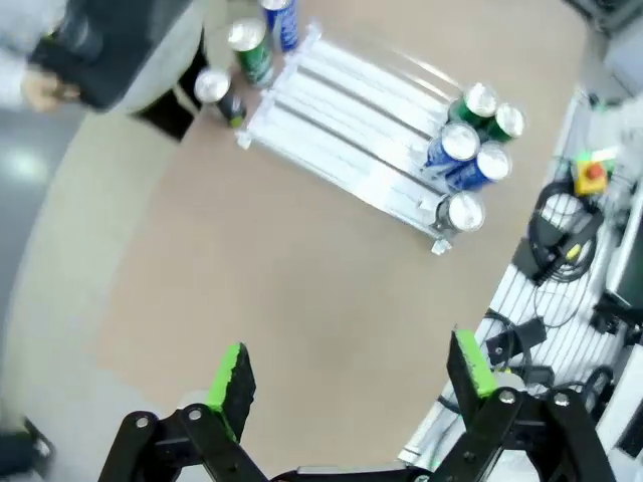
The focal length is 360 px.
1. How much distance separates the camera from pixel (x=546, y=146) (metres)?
0.578
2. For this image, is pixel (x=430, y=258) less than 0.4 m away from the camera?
no
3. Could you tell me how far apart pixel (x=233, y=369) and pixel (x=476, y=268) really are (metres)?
0.539
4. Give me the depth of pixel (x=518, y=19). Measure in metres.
0.583
